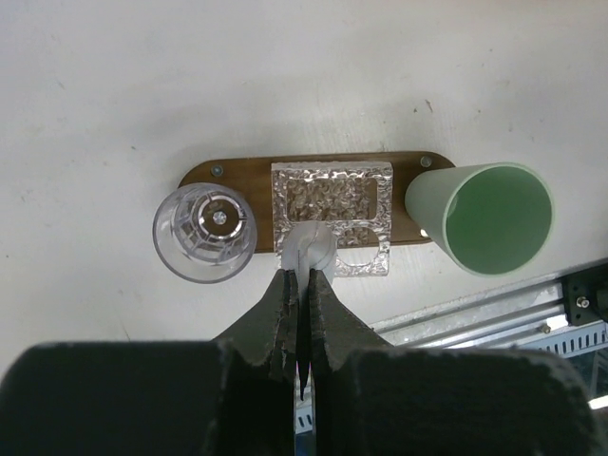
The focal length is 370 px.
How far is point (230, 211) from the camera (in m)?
0.38
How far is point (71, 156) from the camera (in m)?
0.39
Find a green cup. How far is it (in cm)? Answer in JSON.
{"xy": [486, 214], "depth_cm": 34.3}
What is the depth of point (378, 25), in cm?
38.1
